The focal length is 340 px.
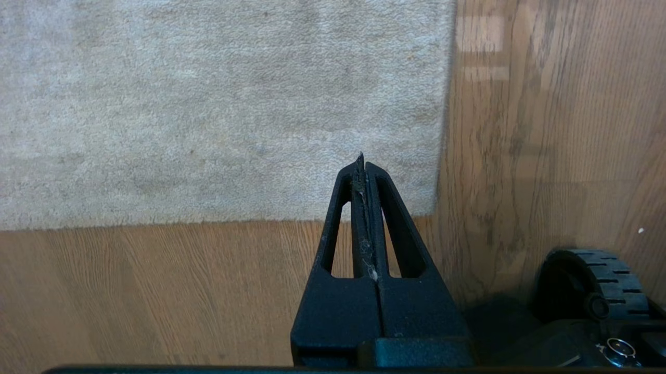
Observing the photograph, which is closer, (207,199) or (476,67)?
(476,67)

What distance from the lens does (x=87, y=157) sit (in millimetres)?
482

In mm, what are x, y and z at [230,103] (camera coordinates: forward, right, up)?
(439, -135, 116)

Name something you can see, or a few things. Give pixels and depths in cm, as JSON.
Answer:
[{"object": "rug", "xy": [207, 104], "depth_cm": 44.1}]

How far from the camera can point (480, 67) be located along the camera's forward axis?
42.3cm

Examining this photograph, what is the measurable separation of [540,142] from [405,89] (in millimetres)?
206

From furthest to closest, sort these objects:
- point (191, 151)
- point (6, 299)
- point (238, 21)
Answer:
point (6, 299) → point (191, 151) → point (238, 21)

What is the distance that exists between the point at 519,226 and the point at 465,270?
0.353 ft

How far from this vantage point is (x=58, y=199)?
51.7 cm

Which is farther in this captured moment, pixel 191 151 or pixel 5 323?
pixel 5 323

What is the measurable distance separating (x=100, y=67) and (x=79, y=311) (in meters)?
0.449

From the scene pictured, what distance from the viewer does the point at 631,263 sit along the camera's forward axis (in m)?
0.528

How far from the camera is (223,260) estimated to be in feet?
1.800

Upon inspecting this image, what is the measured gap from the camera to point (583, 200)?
0.489 metres

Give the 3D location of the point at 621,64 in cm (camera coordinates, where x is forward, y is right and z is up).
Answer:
(41.5, 35.7, 16.0)

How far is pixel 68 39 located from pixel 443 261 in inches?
23.76

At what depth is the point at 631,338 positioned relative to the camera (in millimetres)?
337

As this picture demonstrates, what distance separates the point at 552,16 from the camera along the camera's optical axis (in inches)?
15.62
